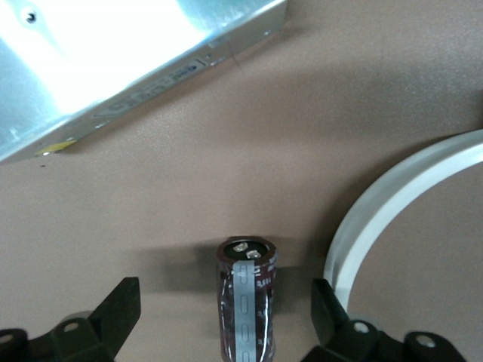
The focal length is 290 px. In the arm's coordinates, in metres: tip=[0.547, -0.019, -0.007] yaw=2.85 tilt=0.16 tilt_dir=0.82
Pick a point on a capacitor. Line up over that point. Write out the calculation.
Capacitor: pixel (247, 301)
Where the gripper would land: (225, 294)
Offset right in the image ≈ 0.015 m
Offset up in the image ≈ 0.016 m (measured parallel to the ground, though from here the point appears below the landing spot)
Image right, in the arm's axes = (cos(yaw), sin(yaw)) = (cos(2.85), sin(2.85)) = (-0.958, 0.287)
Image up, in the arm's axes = (-sin(yaw), cos(yaw)) = (-0.287, -0.958)
Move = offset right × image right + offset up × image up = 0.015 × (-0.958, 0.287) + 0.016 × (-0.287, -0.958) = (-0.019, -0.011) m
Goal = tip + move = (0.547, -0.019) + (-0.019, -0.011) = (0.528, -0.030) m
Distance to move = √((-0.019)² + (-0.011)²) = 0.022 m
Already lined up (within 0.02 m)? 0.022 ≥ 0.02, so no
